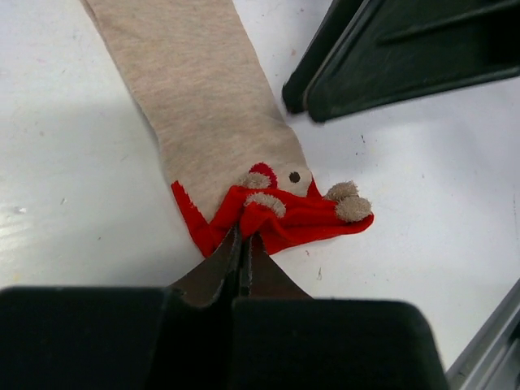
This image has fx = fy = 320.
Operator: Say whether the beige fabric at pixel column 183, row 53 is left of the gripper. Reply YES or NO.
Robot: YES
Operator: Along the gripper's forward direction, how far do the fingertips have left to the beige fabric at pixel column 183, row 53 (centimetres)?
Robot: About 7.9 cm along the axis.
